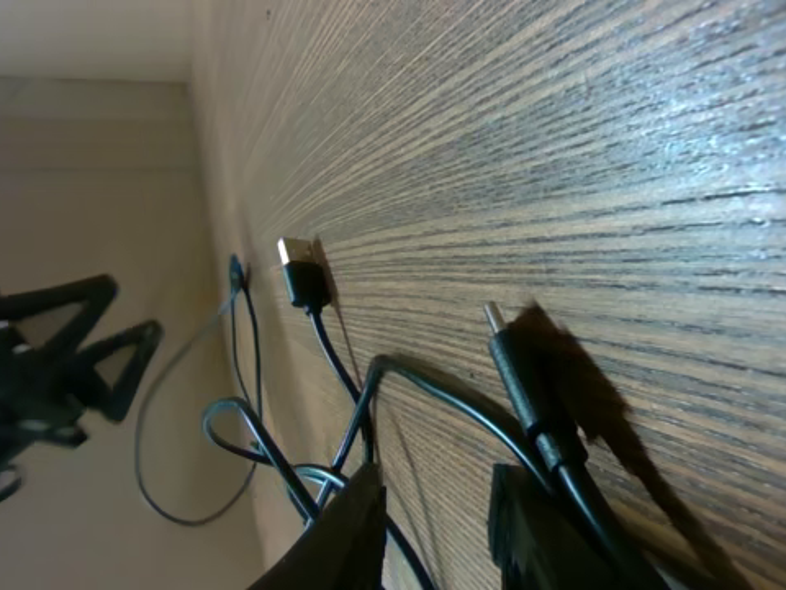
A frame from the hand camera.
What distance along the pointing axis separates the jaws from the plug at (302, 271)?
105 mm

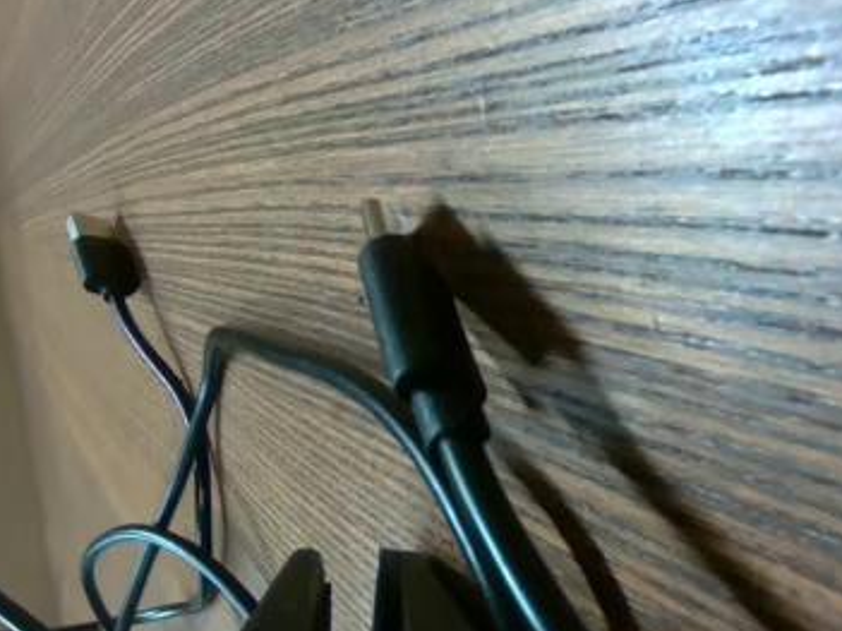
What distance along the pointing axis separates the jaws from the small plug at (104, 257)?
113 mm

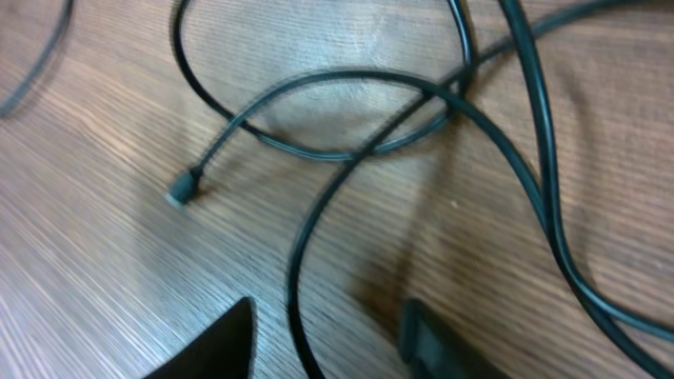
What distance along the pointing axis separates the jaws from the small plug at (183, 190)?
61 mm

